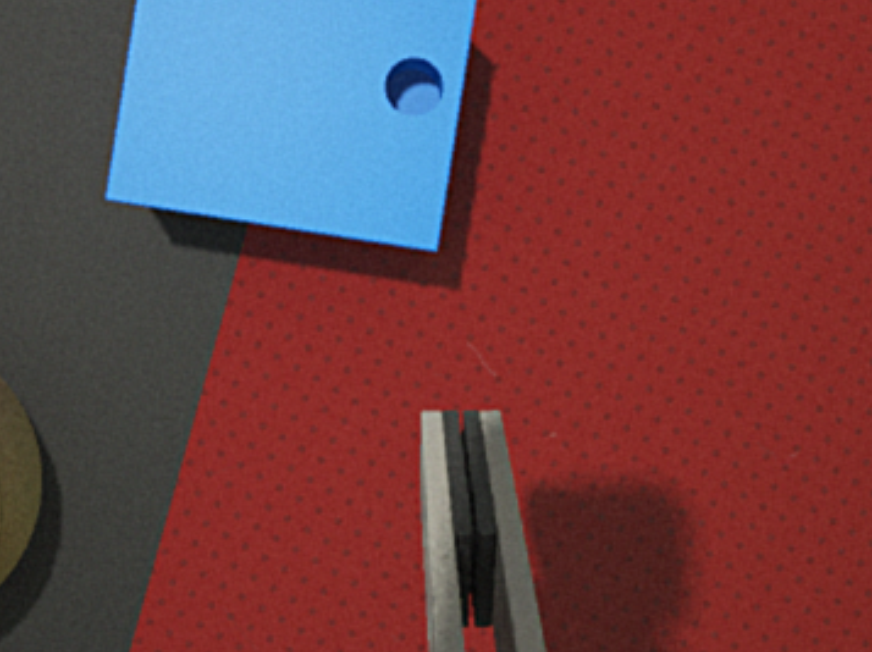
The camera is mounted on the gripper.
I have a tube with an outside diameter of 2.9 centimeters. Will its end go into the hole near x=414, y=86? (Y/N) N
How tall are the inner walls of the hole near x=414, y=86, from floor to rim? approximately 1.9 centimeters
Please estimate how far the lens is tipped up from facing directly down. approximately 6°
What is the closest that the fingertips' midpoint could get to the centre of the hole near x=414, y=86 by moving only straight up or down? approximately 8.3 centimeters
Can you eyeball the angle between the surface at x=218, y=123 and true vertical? approximately 90°
